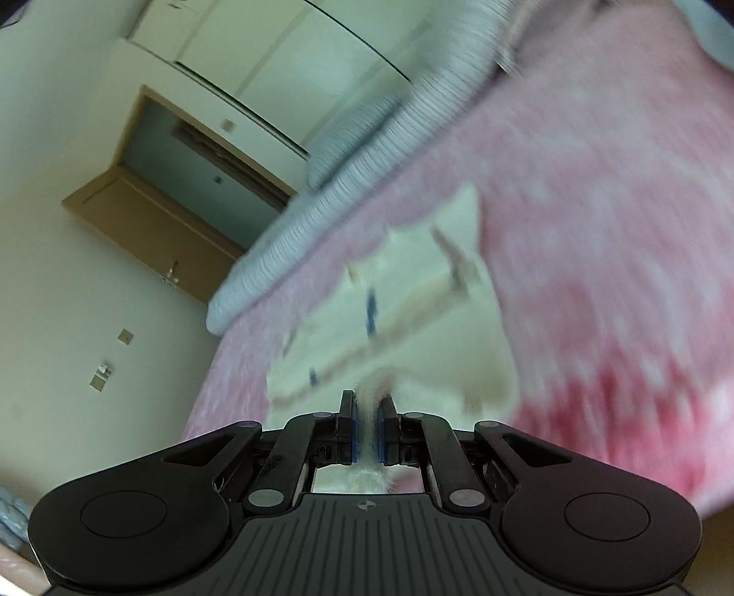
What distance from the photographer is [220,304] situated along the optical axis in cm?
139.4

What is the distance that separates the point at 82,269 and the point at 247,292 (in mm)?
1623

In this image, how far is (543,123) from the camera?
0.469 meters

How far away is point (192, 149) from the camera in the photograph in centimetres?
306.1

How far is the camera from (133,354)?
6.077ft

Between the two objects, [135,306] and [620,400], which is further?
[135,306]

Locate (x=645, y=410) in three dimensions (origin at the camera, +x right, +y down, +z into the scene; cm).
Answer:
(18.9, 6.2, 16.9)

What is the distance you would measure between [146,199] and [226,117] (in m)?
1.047

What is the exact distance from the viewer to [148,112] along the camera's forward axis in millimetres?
2427

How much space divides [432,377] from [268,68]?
2411 millimetres

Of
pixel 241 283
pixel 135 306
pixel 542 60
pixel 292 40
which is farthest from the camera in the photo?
pixel 135 306

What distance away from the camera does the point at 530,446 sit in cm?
7.6

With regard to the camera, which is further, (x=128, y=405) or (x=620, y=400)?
(x=128, y=405)

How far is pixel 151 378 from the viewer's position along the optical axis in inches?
74.66

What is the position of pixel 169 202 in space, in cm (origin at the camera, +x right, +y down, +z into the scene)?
(-177.7, -105.0, 257.8)

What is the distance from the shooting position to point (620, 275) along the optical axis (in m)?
0.235

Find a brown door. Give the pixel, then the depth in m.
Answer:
(152, 220), 2.300 m

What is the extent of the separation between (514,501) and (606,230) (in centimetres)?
32.4
